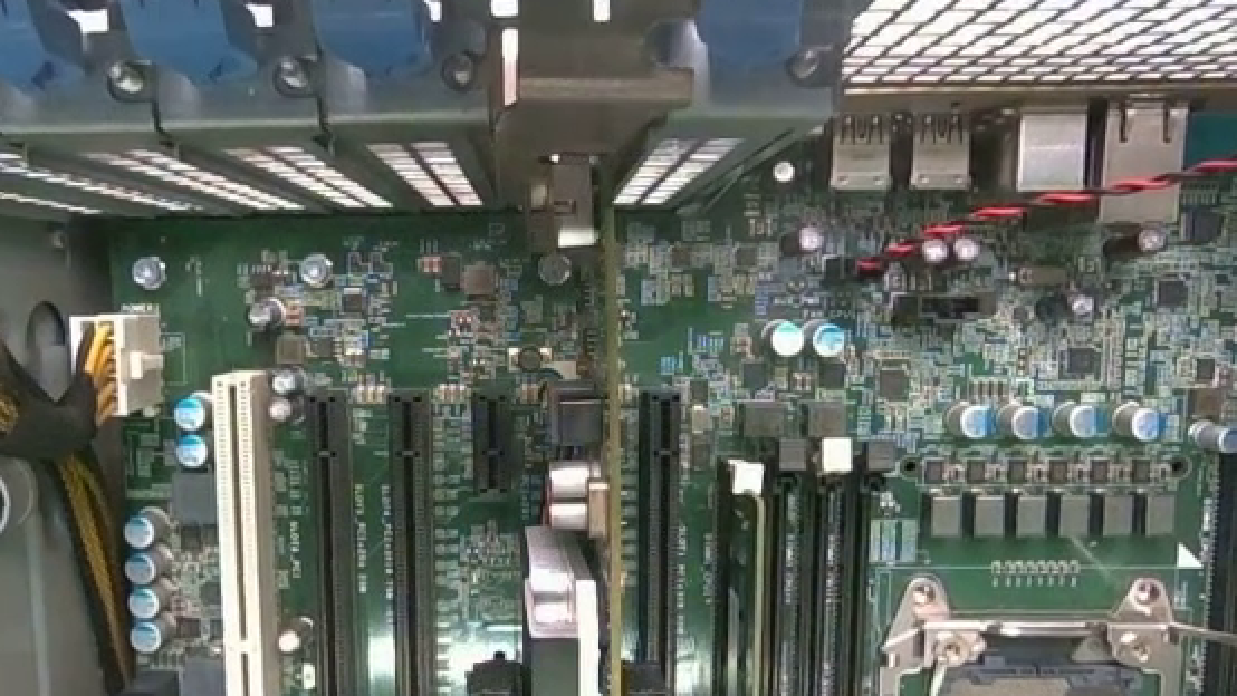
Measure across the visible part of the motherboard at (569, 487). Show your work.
Actual span ≈ 27.8 cm
Opposite edges: (125, 454), (1211, 536)
Span in the image = √((1211 - 125)² + (536 - 454)²) = 1089 px
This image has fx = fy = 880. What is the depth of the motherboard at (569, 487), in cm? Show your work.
Depth = focal length × actual span / span in the image = 880 × 27.8 / 1089 = 22.5 cm
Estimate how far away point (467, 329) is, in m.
0.22
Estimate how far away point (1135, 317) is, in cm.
21.5
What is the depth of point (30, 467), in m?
0.18
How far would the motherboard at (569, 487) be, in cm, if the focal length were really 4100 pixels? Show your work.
Depth = focal length × actual span / span in the image = 4100 × 27.8 / 1089 = 104.7 cm
